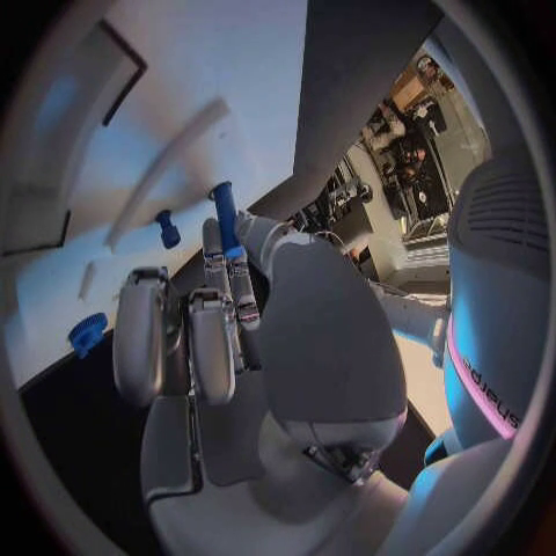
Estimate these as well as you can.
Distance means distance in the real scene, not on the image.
The estimated distance from the spot at (275, 195) to the spot at (399, 327) is 17.2 inches.
The estimated depth of the spot at (253, 191) from the camera is 7.2 inches.
In this image, the depth of the spot at (275, 195) is roughly 9.9 inches.
The straight-line distance between the spot at (199, 219) and the spot at (266, 138) is 3.6 inches.
The spot at (253, 191) lies at a distance from the spot at (137, 229) of about 5.3 inches.
The distance from the camera to the spot at (145, 217) comes out to 3.2 inches.
The spot at (137, 229) sits 3.3 inches from the camera.
